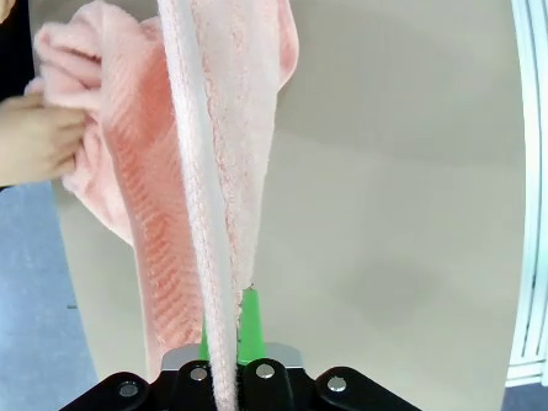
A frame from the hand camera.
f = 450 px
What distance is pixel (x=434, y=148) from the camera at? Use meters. 0.477
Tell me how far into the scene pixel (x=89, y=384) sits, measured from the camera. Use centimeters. 173.0
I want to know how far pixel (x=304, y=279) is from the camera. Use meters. 0.532
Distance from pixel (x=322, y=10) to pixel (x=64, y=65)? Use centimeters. 29.3
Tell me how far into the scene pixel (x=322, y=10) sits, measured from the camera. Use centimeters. 45.8
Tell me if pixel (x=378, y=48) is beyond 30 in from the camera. no
